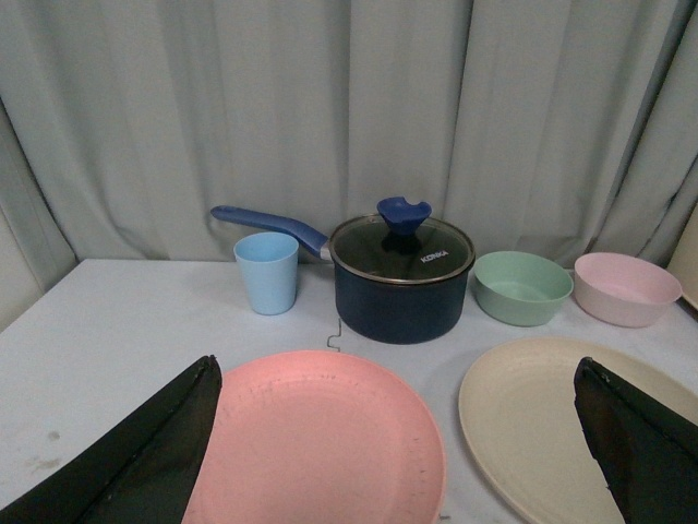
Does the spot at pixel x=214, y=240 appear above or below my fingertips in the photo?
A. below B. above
B. above
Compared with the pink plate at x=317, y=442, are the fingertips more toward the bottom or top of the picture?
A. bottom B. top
B. top
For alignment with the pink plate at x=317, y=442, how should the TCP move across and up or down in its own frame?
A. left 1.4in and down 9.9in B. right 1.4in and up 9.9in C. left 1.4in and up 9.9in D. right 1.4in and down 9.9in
A. left 1.4in and down 9.9in
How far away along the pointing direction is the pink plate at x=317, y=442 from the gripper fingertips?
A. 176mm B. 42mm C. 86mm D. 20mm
A. 176mm
